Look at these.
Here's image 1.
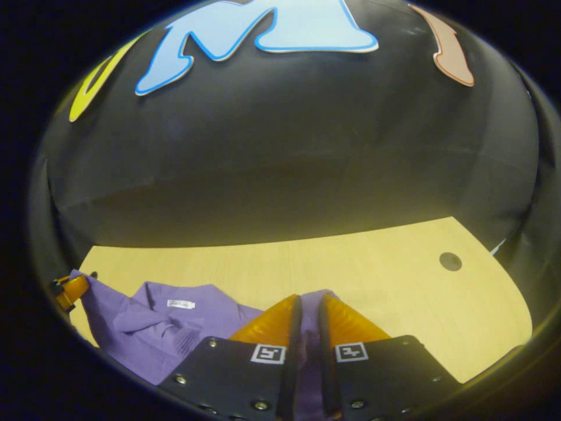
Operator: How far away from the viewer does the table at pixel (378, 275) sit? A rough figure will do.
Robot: Roughly 240 mm
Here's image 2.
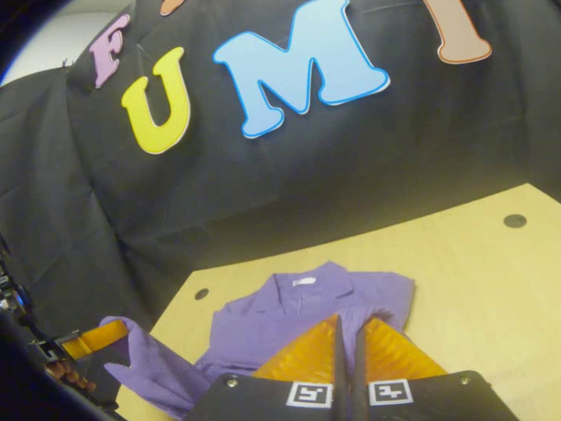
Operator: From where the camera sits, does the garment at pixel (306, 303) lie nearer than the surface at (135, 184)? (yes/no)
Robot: Yes
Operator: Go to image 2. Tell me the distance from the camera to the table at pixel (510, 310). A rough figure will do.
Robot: Roughly 212 mm
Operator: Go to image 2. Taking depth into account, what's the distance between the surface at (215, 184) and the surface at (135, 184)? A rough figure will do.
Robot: Roughly 326 mm
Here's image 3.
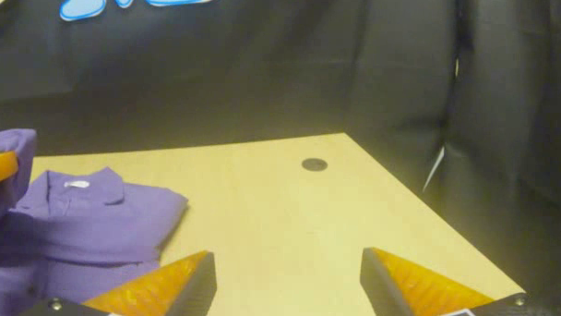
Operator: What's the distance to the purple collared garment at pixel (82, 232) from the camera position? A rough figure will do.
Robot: Roughly 362 mm
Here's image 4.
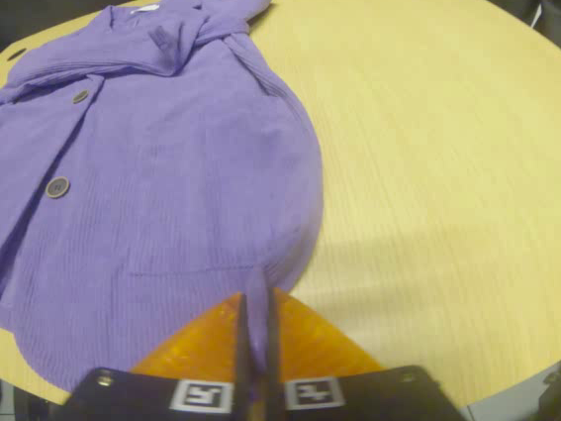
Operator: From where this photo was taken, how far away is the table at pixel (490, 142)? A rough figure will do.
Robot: Roughly 194 mm
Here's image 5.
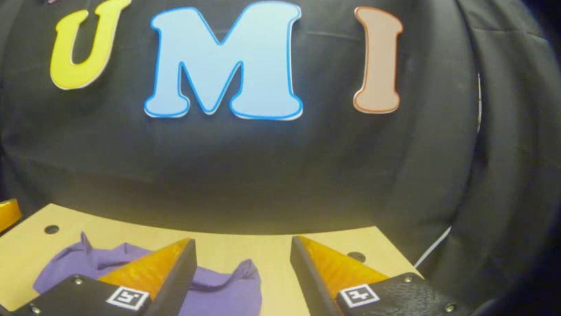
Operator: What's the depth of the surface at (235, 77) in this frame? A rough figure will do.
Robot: Roughly 396 mm
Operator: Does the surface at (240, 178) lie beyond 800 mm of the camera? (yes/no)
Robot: No
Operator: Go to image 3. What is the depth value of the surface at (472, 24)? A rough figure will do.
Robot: Roughly 498 mm
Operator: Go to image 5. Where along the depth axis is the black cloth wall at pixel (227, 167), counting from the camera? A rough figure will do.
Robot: Roughly 460 mm
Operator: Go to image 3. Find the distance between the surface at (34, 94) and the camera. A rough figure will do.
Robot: Roughly 474 mm
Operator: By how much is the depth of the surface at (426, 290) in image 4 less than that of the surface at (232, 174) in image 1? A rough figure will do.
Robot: 99 mm
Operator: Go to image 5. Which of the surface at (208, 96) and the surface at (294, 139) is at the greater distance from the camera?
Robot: The surface at (294, 139)
